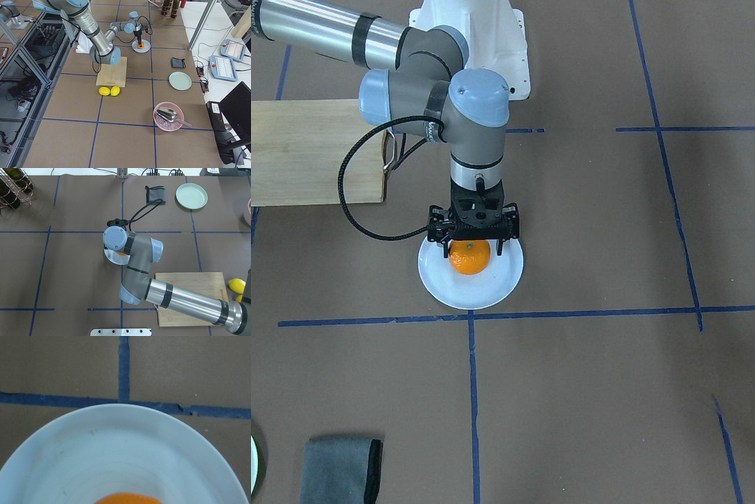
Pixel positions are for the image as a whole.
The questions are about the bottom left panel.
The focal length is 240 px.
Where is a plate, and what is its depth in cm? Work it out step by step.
Location: (36, 462)
Edges: (0, 471), (232, 471)
Size in the image = 232 - 0 = 232 px
Actual size ~ 16.7 cm
Depth = focal length * actual size / size in the image = 240 * 16.7 / 232 = 17.3 cm
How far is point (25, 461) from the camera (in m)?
0.175
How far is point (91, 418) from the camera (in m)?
0.185
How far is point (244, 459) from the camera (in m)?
0.196
